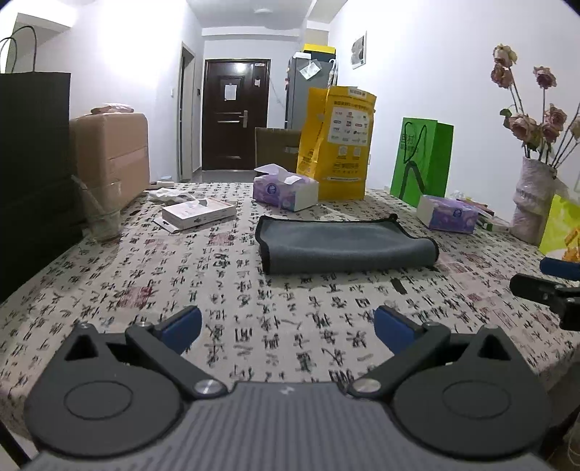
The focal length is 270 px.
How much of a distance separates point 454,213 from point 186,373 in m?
0.64

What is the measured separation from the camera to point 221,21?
3.18 metres

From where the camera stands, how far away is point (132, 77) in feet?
6.99

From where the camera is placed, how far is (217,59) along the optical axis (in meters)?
3.84

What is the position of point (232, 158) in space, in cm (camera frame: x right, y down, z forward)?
(-98.9, -147.2, 455.3)

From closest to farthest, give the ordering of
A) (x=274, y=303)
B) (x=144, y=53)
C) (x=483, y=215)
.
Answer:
(x=274, y=303) < (x=483, y=215) < (x=144, y=53)

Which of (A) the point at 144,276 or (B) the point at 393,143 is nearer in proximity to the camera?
(A) the point at 144,276

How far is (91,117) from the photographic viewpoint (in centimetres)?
38.2

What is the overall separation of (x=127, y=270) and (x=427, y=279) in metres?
0.44

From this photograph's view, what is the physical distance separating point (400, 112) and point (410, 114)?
0.14 metres

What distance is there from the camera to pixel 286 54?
12.788ft

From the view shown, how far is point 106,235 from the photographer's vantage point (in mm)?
406

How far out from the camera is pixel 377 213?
64.6 cm

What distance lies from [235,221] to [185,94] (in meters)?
3.96

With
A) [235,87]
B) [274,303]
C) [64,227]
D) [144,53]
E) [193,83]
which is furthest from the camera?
[235,87]

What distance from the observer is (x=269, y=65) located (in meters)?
3.97

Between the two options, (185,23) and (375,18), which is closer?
(375,18)

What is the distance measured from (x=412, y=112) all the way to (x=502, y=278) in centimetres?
132.1

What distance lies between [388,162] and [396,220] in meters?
1.31

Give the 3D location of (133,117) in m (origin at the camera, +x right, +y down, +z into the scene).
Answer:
(-0.383, -0.308, 0.538)

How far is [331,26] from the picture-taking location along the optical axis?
2.81 m

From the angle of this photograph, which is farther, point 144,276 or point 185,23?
point 185,23

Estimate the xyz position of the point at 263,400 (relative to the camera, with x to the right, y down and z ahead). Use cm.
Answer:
(-0.6, 3.6, 5.4)
